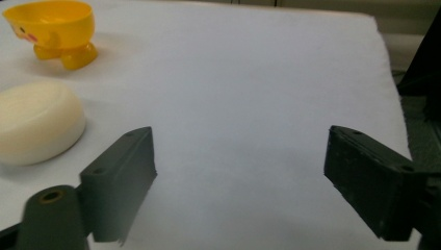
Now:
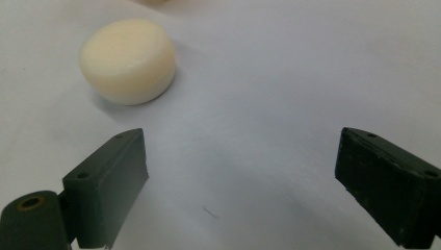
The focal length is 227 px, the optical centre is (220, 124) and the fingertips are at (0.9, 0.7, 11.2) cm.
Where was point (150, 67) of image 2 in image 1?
[53, 117]
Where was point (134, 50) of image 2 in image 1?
[35, 105]
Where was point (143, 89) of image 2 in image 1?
[48, 140]
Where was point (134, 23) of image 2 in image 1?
[35, 84]
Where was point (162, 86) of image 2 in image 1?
[72, 138]
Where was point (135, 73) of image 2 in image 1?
[36, 125]
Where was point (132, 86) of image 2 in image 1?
[35, 139]
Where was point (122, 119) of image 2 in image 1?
[25, 178]
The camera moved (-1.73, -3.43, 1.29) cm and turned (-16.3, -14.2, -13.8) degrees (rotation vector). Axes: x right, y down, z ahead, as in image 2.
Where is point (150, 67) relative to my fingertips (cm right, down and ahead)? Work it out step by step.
Same point in image 1: (53, 117)
Lens distortion: small
With the camera's turn undone = (53, 117) rotated by (16.3, 14.2, 13.8) degrees = (133, 24)
Parallax in y = 24 - 67 = -43 px
Pixels from centre = 24 - 124 = -100 px
Depth = (focal length × move down - pixels from centre × move ahead) / parallax = (227 × (-3.43) - (-100) × 1.29) / (-43) = (-778.61 - (-129)) / (-43) = -649.61 / (-43) = 15.1 cm
Right of the camera = (x - centre x) × depth / focal length = (150 - 220) × 15.1 / 227 = -4.7 cm
Down from the camera = (y - centre y) × depth / focal length = (67 - 124) × 15.1 / 227 = -3.8 cm
From the fingertips = (right, down, depth) - fingertips = (-4.7, -3.8, 15.1) - (0.9, 0.7, 11.2) = (-5.6, -4.5, 3.9) cm
Between the fingers? no
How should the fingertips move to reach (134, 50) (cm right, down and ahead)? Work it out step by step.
Same point in image 1: (35, 105)
Lens distortion: small
With the camera's turn undone = (35, 105) rotated by (16.3, 14.2, 13.8) degrees = (119, 9)
Parallax in y = 9 - 50 = -41 px
Pixels from centre = 9 - 124 = -115 px
Depth = (focal length × move down - pixels from centre × move ahead) / parallax = (227 × (-3.43) - (-115) × 1.29) / (-41) = (-778.61 - (-148.35)) / (-41) = -630.26 / (-41) = 15.4 cm
Right of the camera = (x - centre x) × depth / focal length = (134 - 220) × 15.4 / 227 = -5.8 cm
Down from the camera = (y - centre y) × depth / focal length = (50 - 124) × 15.4 / 227 = -5.0 cm
From the fingertips = (right, down, depth) - fingertips = (-5.8, -5.0, 15.4) - (0.9, 0.7, 11.2) = (-6.7, -5.7, 4.2) cm
Between the fingers? no
